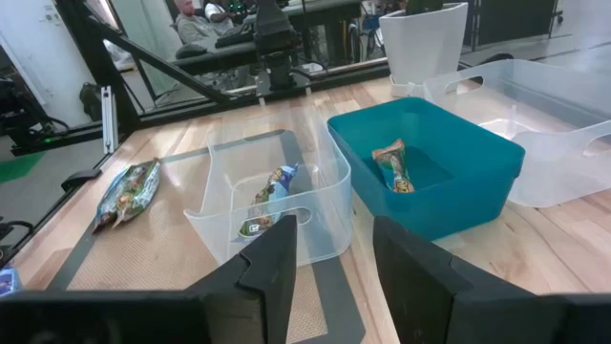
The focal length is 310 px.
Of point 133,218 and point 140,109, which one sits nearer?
point 133,218

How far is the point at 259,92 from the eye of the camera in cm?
74.1

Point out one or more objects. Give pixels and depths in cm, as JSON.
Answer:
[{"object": "blue bar", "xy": [272, 192], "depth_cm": 33.9}, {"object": "brown-gold bar", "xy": [391, 165], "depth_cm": 35.0}]

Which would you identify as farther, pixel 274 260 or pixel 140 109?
pixel 140 109

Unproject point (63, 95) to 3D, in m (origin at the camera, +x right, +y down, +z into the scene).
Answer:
(-2.450, -0.800, 3.120)

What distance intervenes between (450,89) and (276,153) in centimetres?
26.2

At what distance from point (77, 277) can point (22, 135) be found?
2.072 ft

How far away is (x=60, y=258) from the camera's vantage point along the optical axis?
36.2cm

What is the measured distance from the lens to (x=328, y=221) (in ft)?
0.84

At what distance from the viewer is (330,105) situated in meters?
0.64

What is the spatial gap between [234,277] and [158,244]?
0.33 meters

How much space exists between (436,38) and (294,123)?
28.1 centimetres

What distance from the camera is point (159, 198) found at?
440 millimetres

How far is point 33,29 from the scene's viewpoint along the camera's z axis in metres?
2.87

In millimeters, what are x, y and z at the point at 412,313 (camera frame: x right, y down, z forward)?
(26, 34, 76)

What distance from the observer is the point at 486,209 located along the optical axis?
0.27 meters

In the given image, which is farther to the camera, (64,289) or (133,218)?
(133,218)

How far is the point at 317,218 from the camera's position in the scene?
0.822 feet
